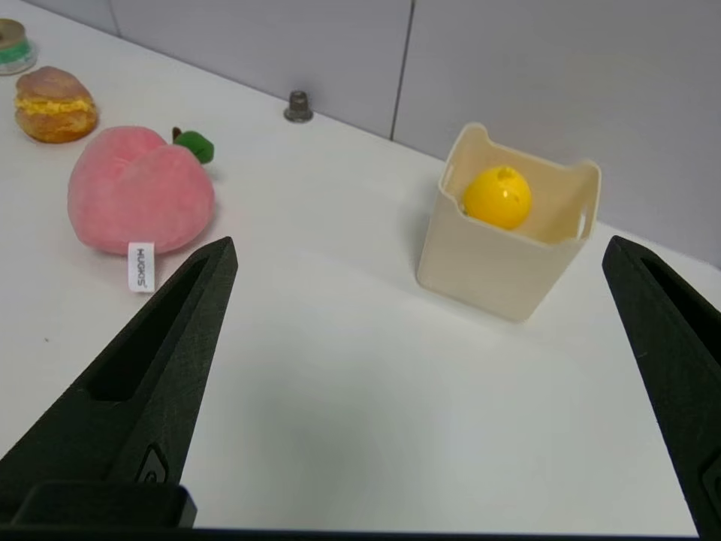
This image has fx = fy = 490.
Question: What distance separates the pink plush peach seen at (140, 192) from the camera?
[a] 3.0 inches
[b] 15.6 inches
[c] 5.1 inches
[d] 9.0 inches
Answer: b

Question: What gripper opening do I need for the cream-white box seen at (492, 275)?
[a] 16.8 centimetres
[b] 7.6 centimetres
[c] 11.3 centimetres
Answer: c

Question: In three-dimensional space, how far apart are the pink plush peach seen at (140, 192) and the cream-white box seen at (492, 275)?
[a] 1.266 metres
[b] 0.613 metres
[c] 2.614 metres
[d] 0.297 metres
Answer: d

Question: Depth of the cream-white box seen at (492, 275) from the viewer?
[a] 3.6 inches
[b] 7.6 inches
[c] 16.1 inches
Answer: c

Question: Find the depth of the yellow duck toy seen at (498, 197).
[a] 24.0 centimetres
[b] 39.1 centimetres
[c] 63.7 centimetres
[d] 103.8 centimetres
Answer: b

